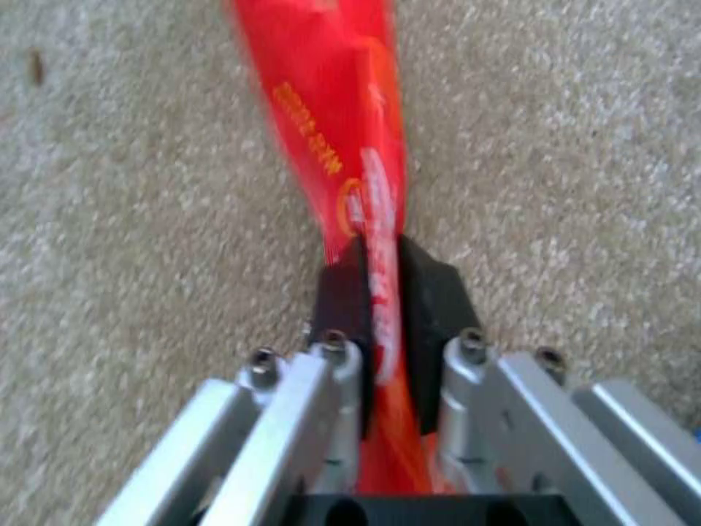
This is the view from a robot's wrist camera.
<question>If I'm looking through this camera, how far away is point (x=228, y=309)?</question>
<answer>121mm</answer>
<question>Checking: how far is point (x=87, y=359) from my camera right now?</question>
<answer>119mm</answer>
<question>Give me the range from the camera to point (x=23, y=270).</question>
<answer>124mm</answer>
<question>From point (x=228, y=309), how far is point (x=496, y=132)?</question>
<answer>109mm</answer>
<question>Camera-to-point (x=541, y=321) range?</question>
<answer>120mm</answer>
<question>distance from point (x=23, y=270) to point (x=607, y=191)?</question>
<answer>213mm</answer>
